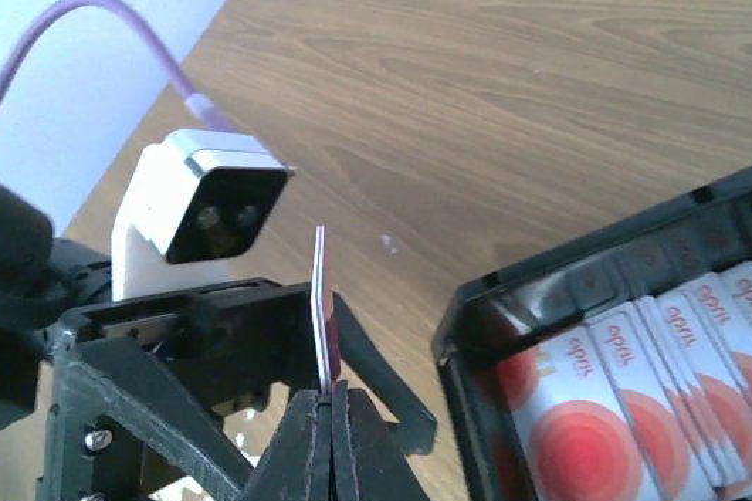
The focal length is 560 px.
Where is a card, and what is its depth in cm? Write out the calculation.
Location: (590, 476)
Opposite edges: (525, 459), (624, 415)
Apparent span = √((624 - 525)² + (459 - 415)²) = 108 px
Actual span ≈ 5.2 cm
Depth = focal length × actual span / apparent span = 560 × 5.2 / 108 = 27.0 cm
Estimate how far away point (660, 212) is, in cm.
22.0
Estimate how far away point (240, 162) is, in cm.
18.0
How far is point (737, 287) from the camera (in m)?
0.248
